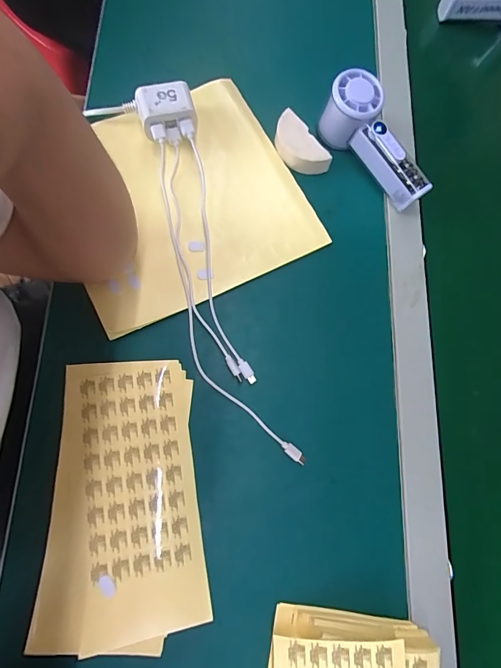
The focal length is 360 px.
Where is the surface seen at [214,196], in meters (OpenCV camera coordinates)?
(-0.040, -0.154, 0.401)

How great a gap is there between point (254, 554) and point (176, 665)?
0.100 m

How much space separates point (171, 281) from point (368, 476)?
0.275 metres

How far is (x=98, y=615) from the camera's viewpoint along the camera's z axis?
287 mm

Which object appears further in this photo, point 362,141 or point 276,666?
point 362,141

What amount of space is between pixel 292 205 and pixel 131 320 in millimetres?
214

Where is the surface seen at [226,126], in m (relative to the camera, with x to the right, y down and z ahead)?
(-0.027, -0.239, 0.412)

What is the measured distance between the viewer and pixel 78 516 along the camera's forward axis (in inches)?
11.82

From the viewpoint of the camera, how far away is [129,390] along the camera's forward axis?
33.0cm

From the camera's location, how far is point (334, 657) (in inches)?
11.02

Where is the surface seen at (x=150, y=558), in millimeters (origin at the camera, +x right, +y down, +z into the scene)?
(-84, 189, 301)

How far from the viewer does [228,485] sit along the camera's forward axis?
331 millimetres

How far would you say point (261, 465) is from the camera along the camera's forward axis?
0.334 metres

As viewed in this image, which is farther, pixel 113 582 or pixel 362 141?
pixel 362 141

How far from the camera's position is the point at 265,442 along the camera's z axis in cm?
33.8

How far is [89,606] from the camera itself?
11.32 inches

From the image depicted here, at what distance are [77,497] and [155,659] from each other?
0.467ft

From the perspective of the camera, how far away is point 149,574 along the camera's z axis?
11.77 inches

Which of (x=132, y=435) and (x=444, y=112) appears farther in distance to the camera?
(x=444, y=112)

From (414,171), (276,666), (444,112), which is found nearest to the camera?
(276,666)

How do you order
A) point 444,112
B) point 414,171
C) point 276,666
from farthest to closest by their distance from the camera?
point 444,112 → point 414,171 → point 276,666

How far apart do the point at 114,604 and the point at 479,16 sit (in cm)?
80.7

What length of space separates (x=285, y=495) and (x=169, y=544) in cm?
10.9
